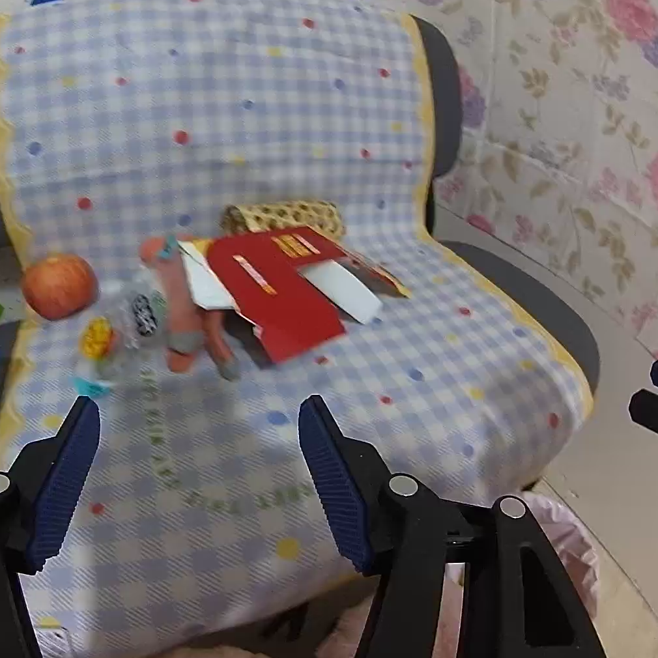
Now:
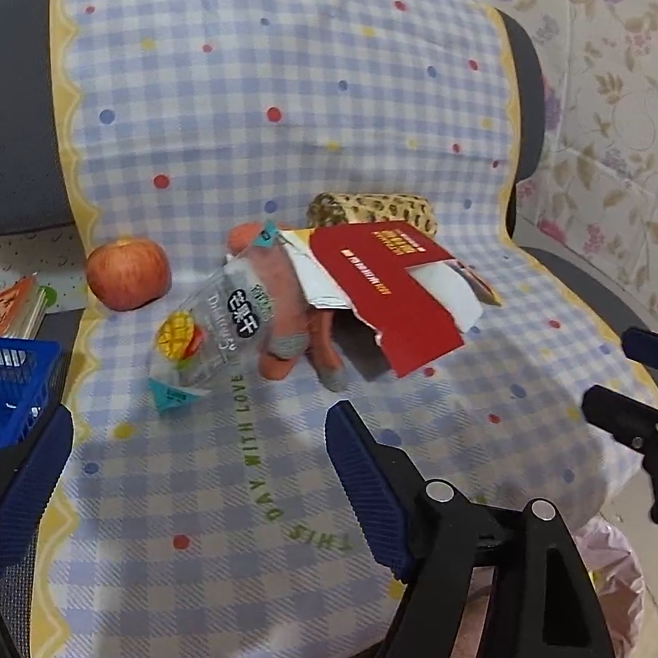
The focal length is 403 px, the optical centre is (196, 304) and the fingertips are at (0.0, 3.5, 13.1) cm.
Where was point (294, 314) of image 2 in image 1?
[187, 315]
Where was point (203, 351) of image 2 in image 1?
[115, 350]
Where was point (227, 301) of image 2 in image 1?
[133, 306]
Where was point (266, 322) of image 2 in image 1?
[162, 322]
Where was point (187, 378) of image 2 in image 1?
[103, 374]
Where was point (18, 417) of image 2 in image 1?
out of view
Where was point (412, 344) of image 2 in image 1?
[291, 337]
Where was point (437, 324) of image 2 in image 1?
[322, 317]
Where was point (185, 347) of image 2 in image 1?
[103, 348]
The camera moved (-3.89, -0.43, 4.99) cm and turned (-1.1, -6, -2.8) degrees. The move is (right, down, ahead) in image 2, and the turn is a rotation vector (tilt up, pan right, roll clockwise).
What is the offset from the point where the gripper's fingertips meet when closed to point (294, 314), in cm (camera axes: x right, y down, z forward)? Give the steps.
In image 1: (187, 315)
Lens distortion: small
With the camera's turn undone = (187, 315) rotated by (1.1, 6, 2.8) degrees = (229, 308)
Shift in x = 229 − 294 = -65 px
Pixels from centre = 229 − 196 = 33 px
Depth = (focal length × move right − pixels from centre × move ahead) ÷ shift = (403 × (-3.89) − 33 × 4.99) ÷ (-65) = (-1567.67 − 164.67) ÷ (-65) = -1732.34 ÷ (-65) = 26.7 cm
Right of the camera ≈ 6.7 cm
Down from the camera ≈ 0.6 cm
From the fingertips = (right, down, depth) − fingertips = (6.7, 0.6, 26.7) − (0.0, 3.5, 13.1) = (6.7, -2.9, 13.6) cm
If I closed now, would that point be between the fingertips? no
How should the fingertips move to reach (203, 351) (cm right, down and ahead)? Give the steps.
In image 1: (115, 350)
Lens distortion: small
With the camera's turn undone = (115, 350) rotated by (1.1, 6, 2.8) degrees = (156, 339)
Shift in x = 156 − 203 = -47 px
Pixels from centre = 156 − 196 = -40 px
Depth = (focal length × move right − pixels from centre × move ahead) ÷ shift = (403 × (-3.89) − (-40) × 4.99) ÷ (-47) = (-1567.67 − (-199.6)) ÷ (-47) = -1368.07 ÷ (-47) = 29.1 cm
Right of the camera = (x − centre x) × depth ÷ focal length = (203 − 196) × 29.1 ÷ 403 = 0.5 cm
Down from the camera = (y − centre y) × depth ÷ focal length = (351 − 304) × 29.1 ÷ 403 = 3.4 cm
From the fingertips = (right, down, depth) − fingertips = (0.5, 3.4, 29.1) − (0.0, 3.5, 13.1) = (0.5, -0.1, 16.0) cm
If I closed now, would that point be between the fingertips? no
